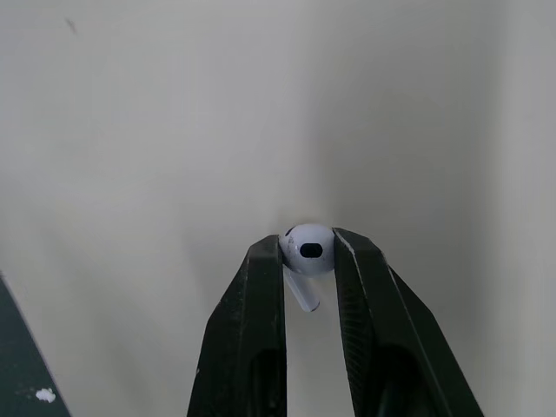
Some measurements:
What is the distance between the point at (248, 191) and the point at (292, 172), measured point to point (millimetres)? ~17 millimetres.
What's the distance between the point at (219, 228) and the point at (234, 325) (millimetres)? ~61 millimetres.
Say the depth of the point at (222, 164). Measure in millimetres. ~115 millimetres.
